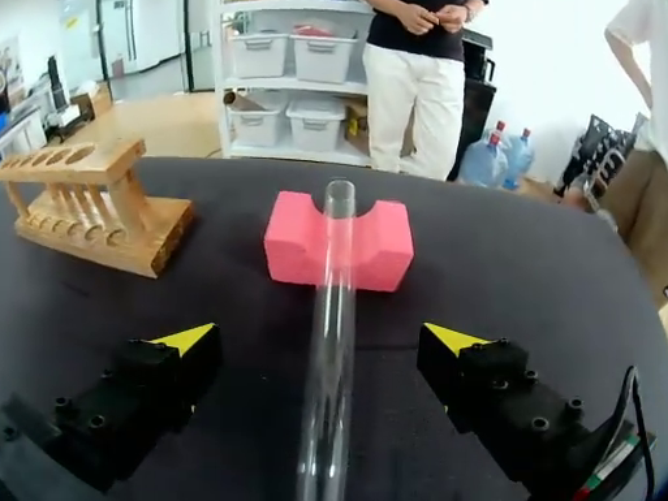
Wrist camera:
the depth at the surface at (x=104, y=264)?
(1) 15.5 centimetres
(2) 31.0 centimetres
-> (1) 15.5 centimetres
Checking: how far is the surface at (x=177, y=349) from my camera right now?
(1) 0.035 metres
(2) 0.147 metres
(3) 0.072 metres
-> (3) 0.072 metres
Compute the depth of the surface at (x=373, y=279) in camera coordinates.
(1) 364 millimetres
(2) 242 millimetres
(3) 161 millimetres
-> (3) 161 millimetres
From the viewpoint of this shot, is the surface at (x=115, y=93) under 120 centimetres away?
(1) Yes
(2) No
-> (2) No
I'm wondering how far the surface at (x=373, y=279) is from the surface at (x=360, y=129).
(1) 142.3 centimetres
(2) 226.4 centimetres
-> (1) 142.3 centimetres
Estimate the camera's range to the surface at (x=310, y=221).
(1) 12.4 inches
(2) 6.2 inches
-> (2) 6.2 inches
